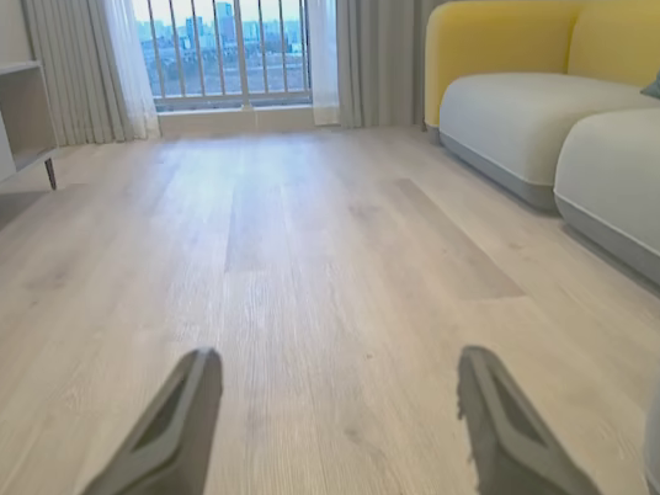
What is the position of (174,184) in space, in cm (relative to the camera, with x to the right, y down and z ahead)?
(-65.0, -26.3, 258.7)

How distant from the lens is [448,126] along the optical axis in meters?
2.813

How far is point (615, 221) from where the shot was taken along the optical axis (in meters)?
1.495

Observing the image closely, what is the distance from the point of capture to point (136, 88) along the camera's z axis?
351.7cm

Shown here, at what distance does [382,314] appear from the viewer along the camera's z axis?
1345 mm

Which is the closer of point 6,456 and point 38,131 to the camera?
point 6,456

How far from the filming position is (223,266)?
1658 mm

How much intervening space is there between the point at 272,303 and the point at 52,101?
8.495 feet

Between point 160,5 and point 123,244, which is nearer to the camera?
point 123,244

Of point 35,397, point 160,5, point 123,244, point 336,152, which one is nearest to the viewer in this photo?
point 35,397

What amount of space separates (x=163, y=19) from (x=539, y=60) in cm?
209.0

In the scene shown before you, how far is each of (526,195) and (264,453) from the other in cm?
141.7

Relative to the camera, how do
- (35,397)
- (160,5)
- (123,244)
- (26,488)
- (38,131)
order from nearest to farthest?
1. (26,488)
2. (35,397)
3. (123,244)
4. (38,131)
5. (160,5)

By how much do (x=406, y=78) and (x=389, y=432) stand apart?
119.98 inches

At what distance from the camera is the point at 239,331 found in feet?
4.262

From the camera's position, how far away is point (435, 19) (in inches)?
116.04

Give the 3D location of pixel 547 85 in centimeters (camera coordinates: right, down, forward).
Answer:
(79.5, -59.4, 222.9)

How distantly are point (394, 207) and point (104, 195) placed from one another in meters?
1.160

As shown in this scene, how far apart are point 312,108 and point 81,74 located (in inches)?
50.74

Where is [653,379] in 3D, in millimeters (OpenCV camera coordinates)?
(579, 237, 1042)

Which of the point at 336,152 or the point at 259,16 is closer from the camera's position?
the point at 336,152

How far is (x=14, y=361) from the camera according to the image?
1227 millimetres

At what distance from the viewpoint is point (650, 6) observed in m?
2.253
